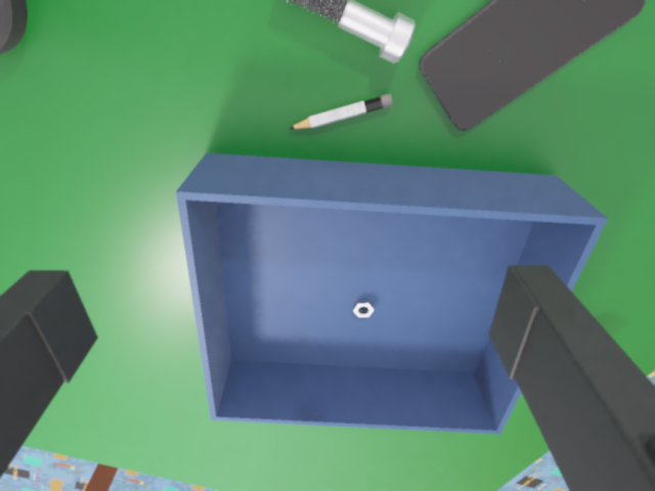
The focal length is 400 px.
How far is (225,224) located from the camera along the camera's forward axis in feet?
1.292

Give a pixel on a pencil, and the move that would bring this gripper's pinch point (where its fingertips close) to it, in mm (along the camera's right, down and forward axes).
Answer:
(346,112), offset (25, -124, 225)

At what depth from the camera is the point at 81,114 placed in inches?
13.43

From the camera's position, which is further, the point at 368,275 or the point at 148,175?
the point at 368,275

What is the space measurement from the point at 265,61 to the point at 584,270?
14.83 inches

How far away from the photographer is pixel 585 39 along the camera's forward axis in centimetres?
29.9

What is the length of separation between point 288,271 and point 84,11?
27.5 cm

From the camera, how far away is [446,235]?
39.8cm

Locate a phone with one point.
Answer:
(514, 50)

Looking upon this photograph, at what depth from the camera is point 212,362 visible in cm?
40.2

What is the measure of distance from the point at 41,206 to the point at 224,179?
21.1 cm

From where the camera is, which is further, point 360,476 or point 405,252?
point 360,476

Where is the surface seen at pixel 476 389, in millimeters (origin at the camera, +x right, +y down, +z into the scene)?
(179, 173, 484)

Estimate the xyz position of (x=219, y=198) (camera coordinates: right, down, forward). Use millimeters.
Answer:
(-78, -34, 292)

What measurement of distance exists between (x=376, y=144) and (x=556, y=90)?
15.0cm

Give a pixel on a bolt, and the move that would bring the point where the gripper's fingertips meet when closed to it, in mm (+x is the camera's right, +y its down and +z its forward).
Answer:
(366, 25), offset (37, -169, 177)

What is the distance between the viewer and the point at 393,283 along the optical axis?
0.431 m

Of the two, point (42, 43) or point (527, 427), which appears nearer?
point (42, 43)

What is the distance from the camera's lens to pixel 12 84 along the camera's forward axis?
32.9 cm

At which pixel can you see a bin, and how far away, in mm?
(405, 266), 418 mm

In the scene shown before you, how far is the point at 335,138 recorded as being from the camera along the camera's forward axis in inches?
13.78

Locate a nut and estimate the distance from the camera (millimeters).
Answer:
(362, 311), 446 millimeters
